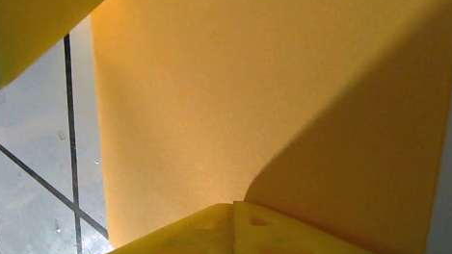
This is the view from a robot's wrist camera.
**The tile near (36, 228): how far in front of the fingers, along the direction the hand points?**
~6.6cm

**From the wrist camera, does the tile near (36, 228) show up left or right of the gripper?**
Left

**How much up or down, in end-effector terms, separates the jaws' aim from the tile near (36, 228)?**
Down: 7.4cm

